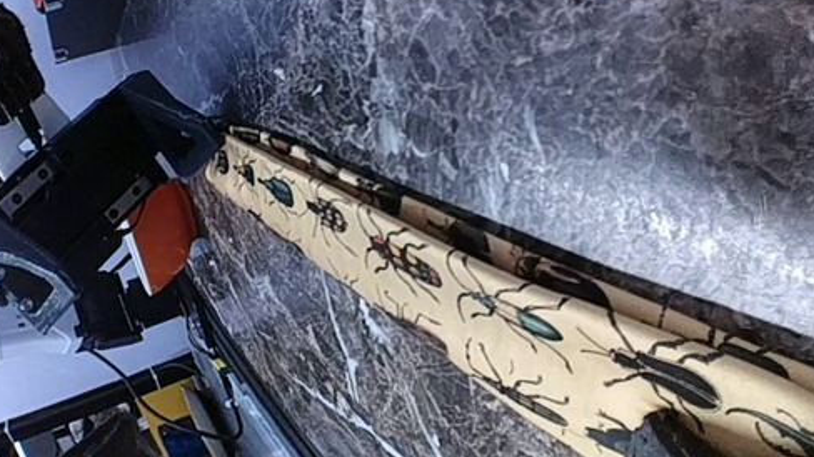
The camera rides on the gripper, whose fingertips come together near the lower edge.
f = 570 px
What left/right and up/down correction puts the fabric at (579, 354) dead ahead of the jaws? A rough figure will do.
right by 3 cm, up by 1 cm
